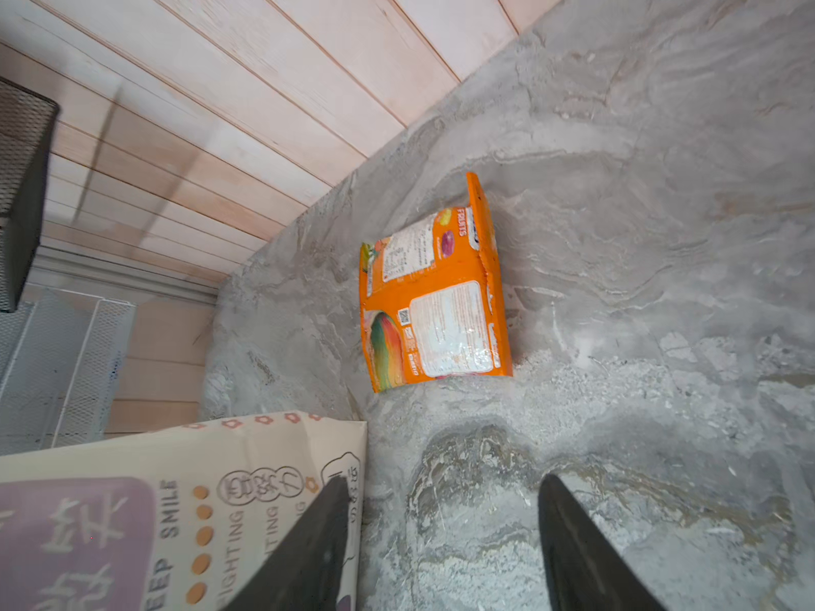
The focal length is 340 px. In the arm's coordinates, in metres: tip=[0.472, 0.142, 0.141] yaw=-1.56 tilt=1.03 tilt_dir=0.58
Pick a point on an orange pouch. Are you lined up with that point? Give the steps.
Orange pouch: pixel (433, 314)
Where the gripper would land if it went straight down: (602, 466)
Gap right in the image ≈ -0.096 m
Gap up in the image ≈ 0.090 m
Image right, in the arm's axes = (cos(yaw), sin(yaw)) = (cos(-1.56), sin(-1.56)) = (0.011, -1.000)
Image up, in the arm's axes = (-sin(yaw), cos(yaw)) = (1.000, 0.011)
Move = gap right · image right + gap up · image up = -0.096 · (0.011, -1.000) + 0.090 · (1.000, 0.011) = (0.089, 0.097) m
New position = tip + move = (0.472, 0.142) + (0.089, 0.097) = (0.561, 0.239) m
Distance to move = √(0.089² + 0.097²) = 0.132 m
Lined up (within 0.02 m)? 0.132 ≥ 0.02, so no
